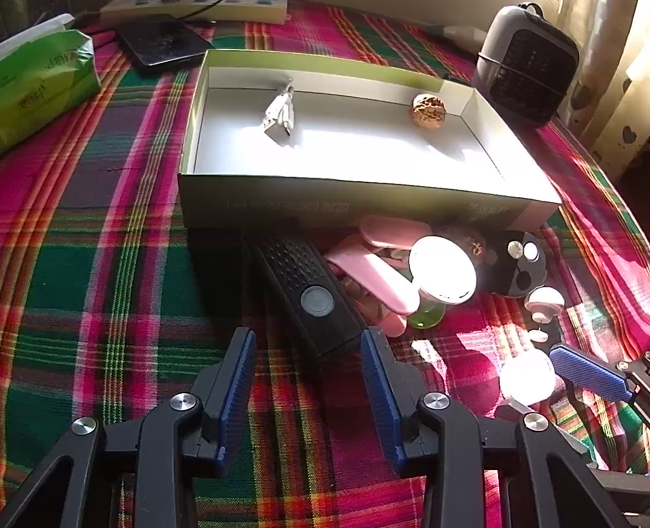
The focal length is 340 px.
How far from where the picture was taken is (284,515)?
0.103 m

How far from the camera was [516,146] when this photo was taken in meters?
0.231

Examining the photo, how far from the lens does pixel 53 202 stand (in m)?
0.150

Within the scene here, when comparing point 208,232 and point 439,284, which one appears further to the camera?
point 208,232

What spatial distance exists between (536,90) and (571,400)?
0.319 meters

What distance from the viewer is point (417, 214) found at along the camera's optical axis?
0.580ft

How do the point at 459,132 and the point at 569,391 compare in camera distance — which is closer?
the point at 569,391

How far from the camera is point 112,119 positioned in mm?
196

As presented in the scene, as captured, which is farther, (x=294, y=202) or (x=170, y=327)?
(x=294, y=202)

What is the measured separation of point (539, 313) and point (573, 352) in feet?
0.107

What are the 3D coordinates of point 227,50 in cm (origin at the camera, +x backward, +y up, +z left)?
(-20.9, 15.8, 7.1)

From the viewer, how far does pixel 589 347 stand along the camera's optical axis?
180 mm

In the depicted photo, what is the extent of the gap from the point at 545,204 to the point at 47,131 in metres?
0.359

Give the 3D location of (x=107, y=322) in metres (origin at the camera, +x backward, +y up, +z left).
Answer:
(-0.127, -0.027, 0.095)

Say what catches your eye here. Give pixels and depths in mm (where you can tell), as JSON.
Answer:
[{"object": "shallow green-sided box", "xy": [363, 205], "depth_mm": 165}, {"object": "green tissue pack", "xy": [19, 100]}, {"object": "black remote", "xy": [308, 294], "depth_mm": 133}, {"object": "walnut", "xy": [428, 110], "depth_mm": 244}, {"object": "white cable", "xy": [279, 114]}]

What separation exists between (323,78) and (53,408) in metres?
0.280

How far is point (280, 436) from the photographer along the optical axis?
0.396 feet

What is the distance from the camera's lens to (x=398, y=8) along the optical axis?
1.569 ft
